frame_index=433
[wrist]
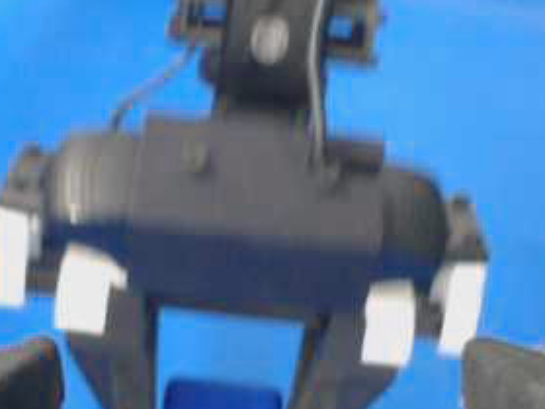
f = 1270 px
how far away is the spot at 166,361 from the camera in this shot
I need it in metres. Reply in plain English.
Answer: Roughly 0.501 m.
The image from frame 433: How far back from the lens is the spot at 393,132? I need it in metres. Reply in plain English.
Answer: Estimated at 0.639 m.
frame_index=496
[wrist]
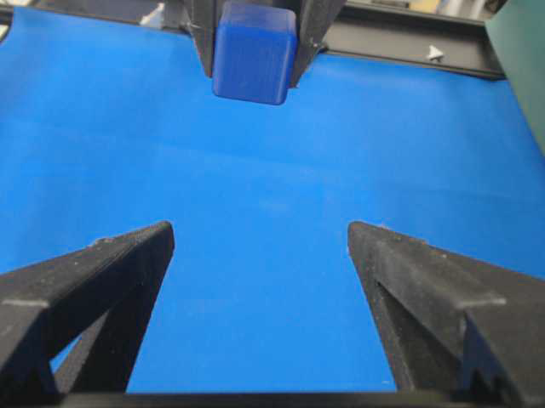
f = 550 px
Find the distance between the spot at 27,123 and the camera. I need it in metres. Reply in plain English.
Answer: 0.564 m or so.
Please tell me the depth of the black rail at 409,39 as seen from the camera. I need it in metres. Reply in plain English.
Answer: I'd estimate 0.818 m.
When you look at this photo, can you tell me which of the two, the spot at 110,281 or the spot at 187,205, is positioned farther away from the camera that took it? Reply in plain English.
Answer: My answer is the spot at 187,205.
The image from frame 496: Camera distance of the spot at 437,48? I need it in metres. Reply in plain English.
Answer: It's about 0.810 m away.
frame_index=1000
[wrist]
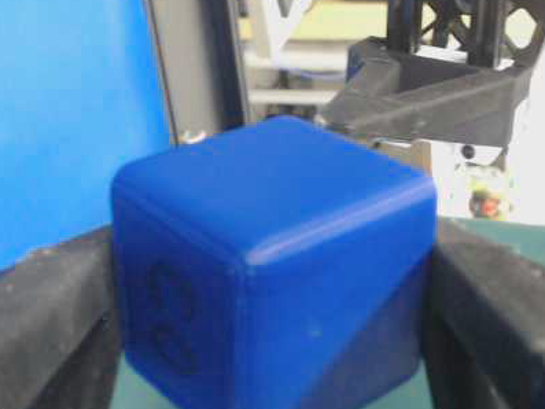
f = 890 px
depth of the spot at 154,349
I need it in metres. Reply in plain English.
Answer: It's about 0.148 m away.
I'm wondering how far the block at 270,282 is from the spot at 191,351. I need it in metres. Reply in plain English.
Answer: Roughly 0.023 m in a straight line.
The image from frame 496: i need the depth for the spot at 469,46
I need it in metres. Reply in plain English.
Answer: The camera is 0.836 m from the spot at 469,46.
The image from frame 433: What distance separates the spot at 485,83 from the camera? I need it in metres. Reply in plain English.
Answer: Approximately 0.680 m.
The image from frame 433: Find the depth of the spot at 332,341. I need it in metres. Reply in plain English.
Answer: About 0.327 m from the camera.
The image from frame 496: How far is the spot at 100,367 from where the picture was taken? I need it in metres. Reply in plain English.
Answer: Depth: 0.118 m.
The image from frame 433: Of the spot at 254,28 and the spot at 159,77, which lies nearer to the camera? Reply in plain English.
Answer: The spot at 254,28, I think.
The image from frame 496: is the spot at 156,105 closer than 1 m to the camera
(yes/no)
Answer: Yes
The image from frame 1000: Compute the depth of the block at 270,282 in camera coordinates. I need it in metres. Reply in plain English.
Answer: Looks like 0.123 m.
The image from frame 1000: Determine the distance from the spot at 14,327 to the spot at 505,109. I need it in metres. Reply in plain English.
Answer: Best guess: 0.226 m.
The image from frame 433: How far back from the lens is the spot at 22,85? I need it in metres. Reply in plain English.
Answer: Maybe 0.622 m.
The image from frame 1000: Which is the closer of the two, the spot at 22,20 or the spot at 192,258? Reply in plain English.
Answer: Looks like the spot at 192,258.
